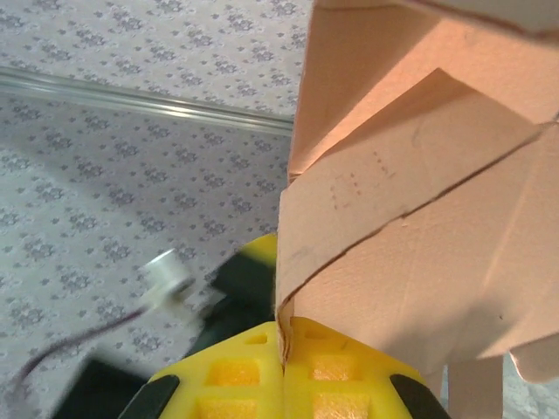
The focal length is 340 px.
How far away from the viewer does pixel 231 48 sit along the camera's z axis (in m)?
0.693

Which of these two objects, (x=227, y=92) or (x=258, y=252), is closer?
(x=258, y=252)

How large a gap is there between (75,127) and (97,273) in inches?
12.83

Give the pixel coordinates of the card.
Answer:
[419, 218]

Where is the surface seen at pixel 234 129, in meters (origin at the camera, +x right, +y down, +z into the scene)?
(-0.119, -0.207, 0.879)

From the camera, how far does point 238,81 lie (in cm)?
78.1

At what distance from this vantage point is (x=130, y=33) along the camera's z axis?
640 mm

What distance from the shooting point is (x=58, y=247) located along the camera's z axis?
0.635 meters

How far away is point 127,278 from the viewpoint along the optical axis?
657 millimetres

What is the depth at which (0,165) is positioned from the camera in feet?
2.143

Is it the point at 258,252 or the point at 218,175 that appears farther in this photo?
the point at 218,175

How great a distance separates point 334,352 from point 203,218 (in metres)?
0.711

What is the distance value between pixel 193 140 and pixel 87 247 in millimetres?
337

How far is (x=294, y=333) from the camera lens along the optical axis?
0.081 meters

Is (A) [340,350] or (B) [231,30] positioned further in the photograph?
(B) [231,30]

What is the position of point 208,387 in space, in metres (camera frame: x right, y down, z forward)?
(-0.013, 0.032, 0.062)

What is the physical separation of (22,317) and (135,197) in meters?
0.288

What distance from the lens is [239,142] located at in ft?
2.854
